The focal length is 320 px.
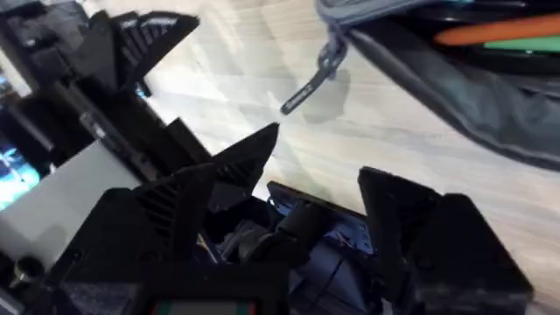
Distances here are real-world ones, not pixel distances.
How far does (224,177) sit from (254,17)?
0.185 m

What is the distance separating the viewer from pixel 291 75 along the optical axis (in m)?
0.367

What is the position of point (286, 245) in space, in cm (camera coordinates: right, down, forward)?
(0.4, 12.6, 43.5)

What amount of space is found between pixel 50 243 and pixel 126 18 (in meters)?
0.181

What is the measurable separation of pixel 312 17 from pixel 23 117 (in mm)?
274

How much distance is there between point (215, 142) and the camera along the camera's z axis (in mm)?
620

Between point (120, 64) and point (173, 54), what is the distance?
0.288 meters

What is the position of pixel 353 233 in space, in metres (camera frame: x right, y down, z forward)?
(0.099, 0.115, 0.457)

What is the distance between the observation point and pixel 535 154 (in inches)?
5.83

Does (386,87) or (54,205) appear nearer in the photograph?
(54,205)

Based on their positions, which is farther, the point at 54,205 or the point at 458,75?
the point at 54,205

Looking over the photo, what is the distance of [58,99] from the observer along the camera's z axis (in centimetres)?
28.6

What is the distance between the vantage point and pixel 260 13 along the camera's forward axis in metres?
0.342

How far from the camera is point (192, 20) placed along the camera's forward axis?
9.38 inches

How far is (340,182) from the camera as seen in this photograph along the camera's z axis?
1.406 ft

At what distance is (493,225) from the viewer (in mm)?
307
